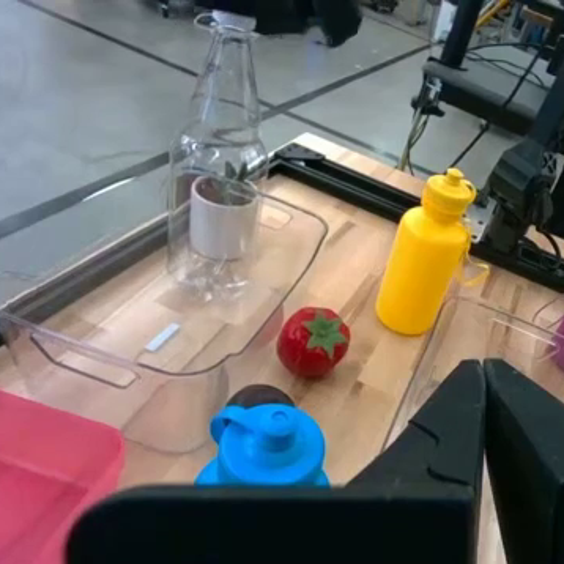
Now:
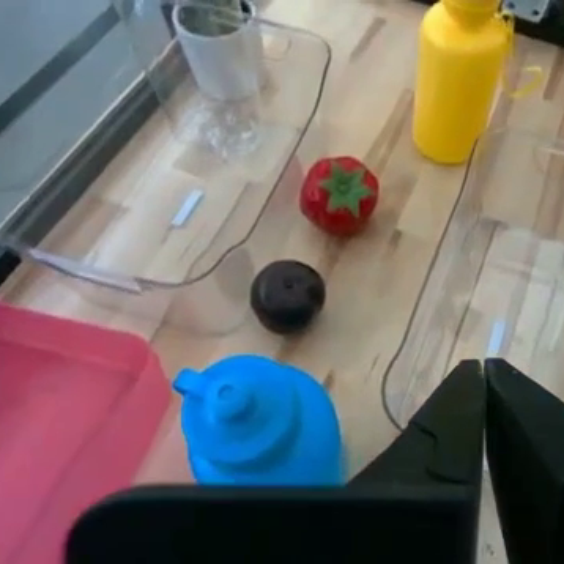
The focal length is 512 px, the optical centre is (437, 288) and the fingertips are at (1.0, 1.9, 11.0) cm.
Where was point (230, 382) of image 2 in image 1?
[280, 410]
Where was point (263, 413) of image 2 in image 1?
[299, 447]
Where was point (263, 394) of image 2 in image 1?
[300, 431]
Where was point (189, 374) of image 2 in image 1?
[233, 408]
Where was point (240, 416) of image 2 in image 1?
[280, 445]
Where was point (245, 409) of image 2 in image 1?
[288, 437]
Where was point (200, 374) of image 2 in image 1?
[245, 407]
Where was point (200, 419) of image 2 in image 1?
[242, 445]
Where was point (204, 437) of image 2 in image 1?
[243, 460]
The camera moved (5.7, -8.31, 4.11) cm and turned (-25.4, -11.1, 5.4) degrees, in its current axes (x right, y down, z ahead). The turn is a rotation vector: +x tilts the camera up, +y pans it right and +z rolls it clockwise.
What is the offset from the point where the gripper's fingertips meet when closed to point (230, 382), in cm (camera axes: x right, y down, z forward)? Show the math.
In image 1: (280, 410)
Lens distortion: small
Corrected for the turn = (280, 410) rotated by (25.4, 11.1, -5.4) degrees = (387, 188)
Shift in y = 188 − 382 = -194 px
Pixels from centre = 188 − 288 = -100 px
Depth = (focal length × move down − pixels from centre × move ahead) ÷ shift = (512 × (-8.31) − (-100) × 4.11) ÷ (-194) = (-4254.72 − (-411)) ÷ (-194) = -3843.72 ÷ (-194) = 19.8 cm
Right of the camera = (x − centre x) × depth ÷ focal length = (230 − 437) × 19.8 ÷ 512 = -8.0 cm
Down from the camera = (y − centre y) × depth ÷ focal length = (382 − 288) × 19.8 ÷ 512 = 3.6 cm
From the fingertips = (right, down, depth) − fingertips = (-8.0, 3.6, 19.8) − (1.0, 1.9, 11.0) = (-9.0, 1.7, 8.8) cm
Between the fingers? no
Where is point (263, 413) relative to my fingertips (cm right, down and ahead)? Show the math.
In image 1: (299, 447)
Lens distortion: small
Corrected for the turn = (299, 447) rotated by (25.4, 11.1, -5.4) degrees = (410, 220)
Shift in y = 220 − 413 = -193 px
Pixels from centre = 220 − 288 = -68 px
Depth = (focal length × move down − pixels from centre × move ahead) ÷ shift = (512 × (-8.31) − (-68) × 4.11) ÷ (-193) = (-4254.72 − (-279.48)) ÷ (-193) = -3975.24 ÷ (-193) = 20.6 cm
Right of the camera = (x − centre x) × depth ÷ focal length = (263 − 437) × 20.6 ÷ 512 = -7.0 cm
Down from the camera = (y − centre y) × depth ÷ focal length = (413 − 288) × 20.6 ÷ 512 = 5.0 cm
From the fingertips = (right, down, depth) − fingertips = (-7.0, 5.0, 20.6) − (1.0, 1.9, 11.0) = (-8.0, 3.1, 9.6) cm
Between the fingers? no
